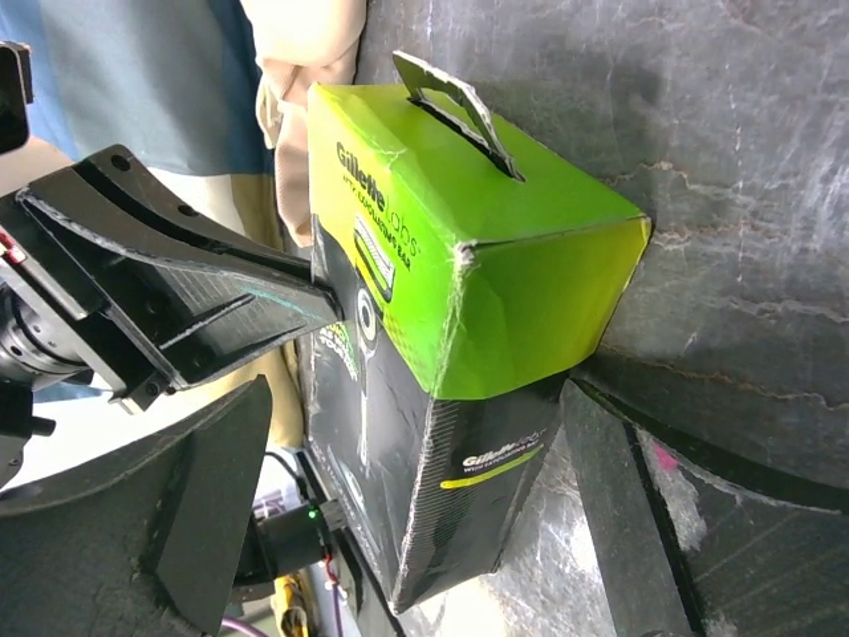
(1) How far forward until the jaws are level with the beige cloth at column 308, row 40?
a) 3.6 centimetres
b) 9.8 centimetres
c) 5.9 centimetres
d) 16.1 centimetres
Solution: d
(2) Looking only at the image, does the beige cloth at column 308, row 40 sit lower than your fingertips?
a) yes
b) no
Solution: b
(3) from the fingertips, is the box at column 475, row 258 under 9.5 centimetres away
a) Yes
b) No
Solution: a
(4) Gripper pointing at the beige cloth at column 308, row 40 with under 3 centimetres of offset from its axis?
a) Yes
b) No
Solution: b
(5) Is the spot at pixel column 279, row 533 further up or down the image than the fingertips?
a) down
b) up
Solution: a
